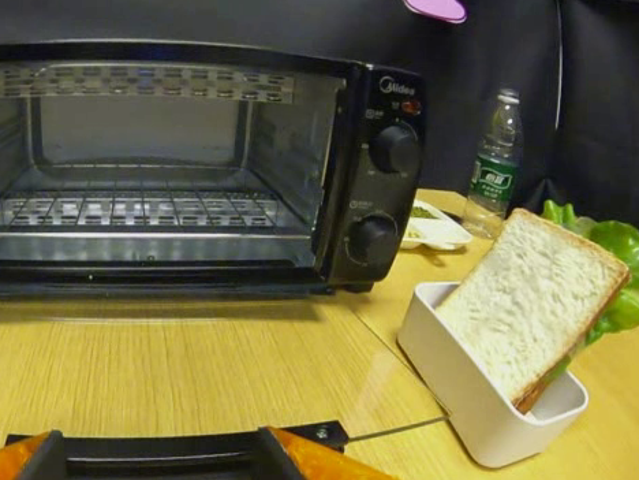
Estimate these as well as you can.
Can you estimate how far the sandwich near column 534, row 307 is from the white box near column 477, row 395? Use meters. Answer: 0.071
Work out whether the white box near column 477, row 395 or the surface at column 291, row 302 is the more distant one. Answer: surface at column 291, row 302
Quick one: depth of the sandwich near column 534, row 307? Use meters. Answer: 0.244
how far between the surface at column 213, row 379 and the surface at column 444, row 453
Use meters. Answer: 0.140
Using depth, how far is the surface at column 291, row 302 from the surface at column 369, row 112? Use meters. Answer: 0.163
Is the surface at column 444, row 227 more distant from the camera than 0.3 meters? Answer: yes
